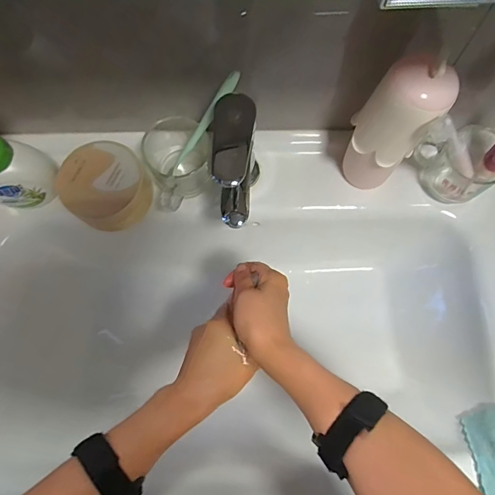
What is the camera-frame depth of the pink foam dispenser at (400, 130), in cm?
43.9
